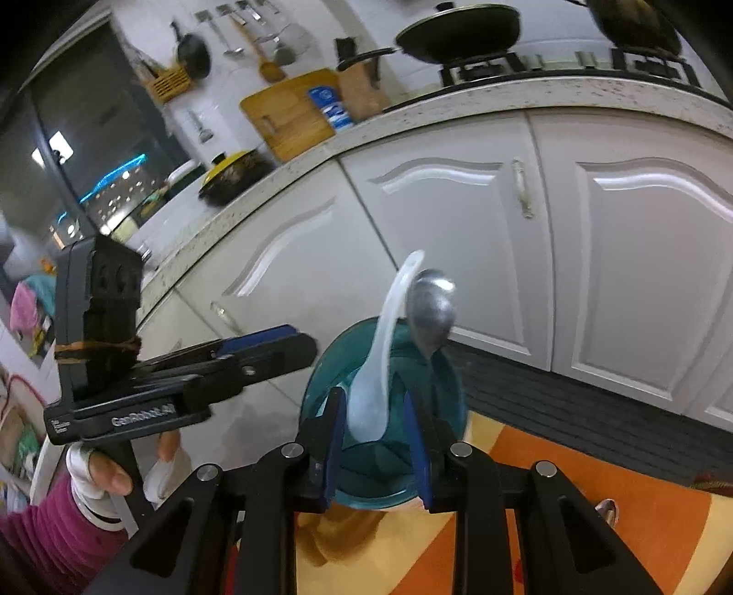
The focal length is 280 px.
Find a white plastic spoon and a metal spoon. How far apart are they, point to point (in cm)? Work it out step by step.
White plastic spoon: at (372, 414), depth ≈ 17.9 cm
Metal spoon: at (429, 302), depth ≈ 16.8 cm
Difference in the image plane ≈ 7.9 cm
Depth difference = 17.9 − 16.8 = 1.1 cm
Total distance = √(difference in the image plane² + depth difference²) = √(7.9² + 1.1²) = 8.0 cm
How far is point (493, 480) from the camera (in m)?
0.063
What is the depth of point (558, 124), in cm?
24.3
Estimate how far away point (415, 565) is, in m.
0.178
